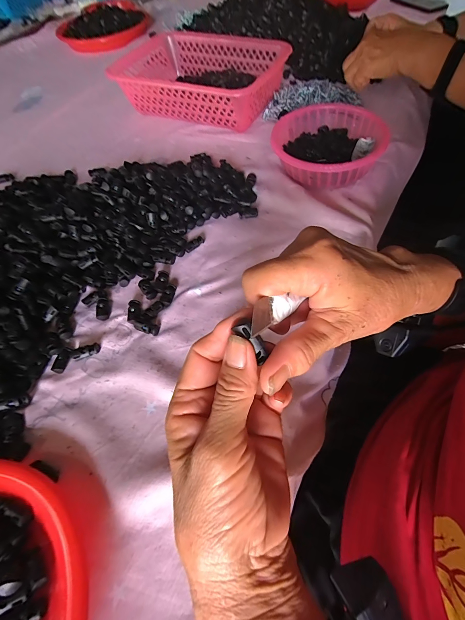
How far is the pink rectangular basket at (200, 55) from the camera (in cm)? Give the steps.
Edge pixels: (106, 70), (278, 87)
Real size ~ 33.6 cm
Apparent size = sqrt((278 - 106)**2 + (87 - 70)**2) = 173 px
Focal length ~ 300 px
Distance from the camera = focal length * real size / apparent size = 300 * 33.6 / 173 = 58.3 cm
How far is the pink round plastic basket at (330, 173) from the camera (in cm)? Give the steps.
Edge pixels: (270, 143), (389, 143)
Real size ~ 18.6 cm
Apparent size = 389 - 270 = 119 px
Distance from the camera = focal length * real size / apparent size = 300 * 18.6 / 119 = 46.9 cm
